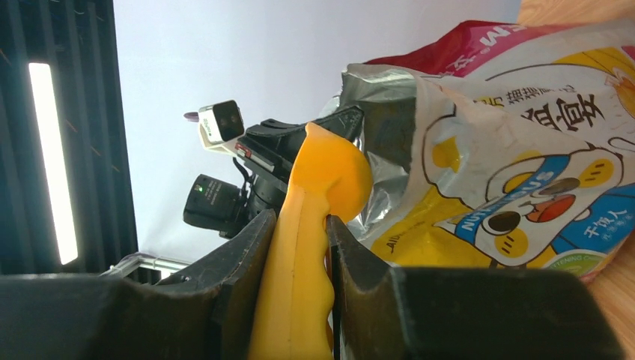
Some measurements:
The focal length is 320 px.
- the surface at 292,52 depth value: 75.8 centimeters
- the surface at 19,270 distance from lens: 181.6 centimeters
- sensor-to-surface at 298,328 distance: 8.5 centimeters
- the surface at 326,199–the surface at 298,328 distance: 7.1 centimeters
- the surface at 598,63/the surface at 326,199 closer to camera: the surface at 326,199
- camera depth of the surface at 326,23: 72.6 centimeters
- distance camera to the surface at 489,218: 23.0 centimeters
